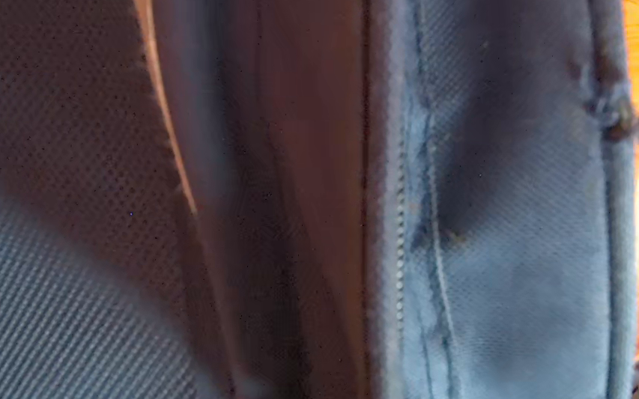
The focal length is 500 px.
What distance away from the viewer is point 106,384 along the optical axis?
0.120 metres

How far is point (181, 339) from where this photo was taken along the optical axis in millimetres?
117

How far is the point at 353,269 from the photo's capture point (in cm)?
8.4

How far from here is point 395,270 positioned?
79 millimetres

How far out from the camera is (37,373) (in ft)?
0.403

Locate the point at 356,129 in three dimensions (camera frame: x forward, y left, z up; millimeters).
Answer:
(76, -6, 10)

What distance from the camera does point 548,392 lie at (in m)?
0.105

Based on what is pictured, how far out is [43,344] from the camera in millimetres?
123

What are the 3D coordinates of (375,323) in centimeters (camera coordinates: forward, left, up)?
(8.0, -0.9, -1.8)

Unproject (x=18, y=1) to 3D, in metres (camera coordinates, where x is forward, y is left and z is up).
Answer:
(0.113, 0.064, 0.040)

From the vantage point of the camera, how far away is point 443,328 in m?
0.104

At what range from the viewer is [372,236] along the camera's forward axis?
0.078m
